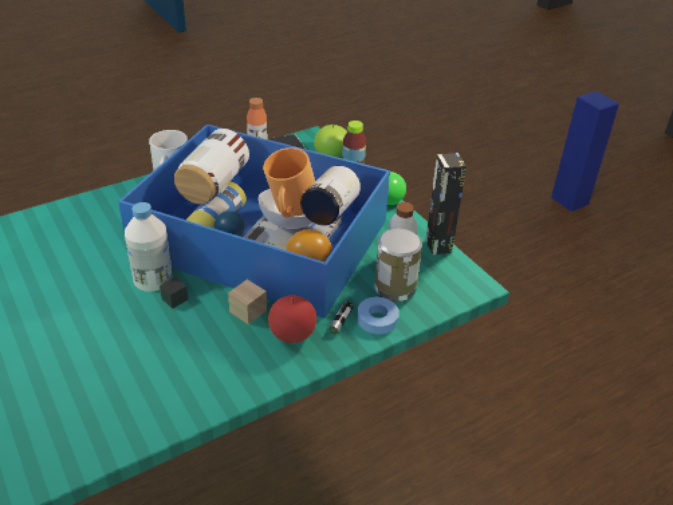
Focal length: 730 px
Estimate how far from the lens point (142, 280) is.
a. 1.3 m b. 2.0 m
a. 1.3 m
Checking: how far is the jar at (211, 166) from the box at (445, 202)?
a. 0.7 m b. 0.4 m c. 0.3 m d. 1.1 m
b. 0.4 m
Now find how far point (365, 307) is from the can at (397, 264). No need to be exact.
0.1 m
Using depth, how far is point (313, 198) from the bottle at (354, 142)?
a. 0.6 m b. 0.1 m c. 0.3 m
c. 0.3 m
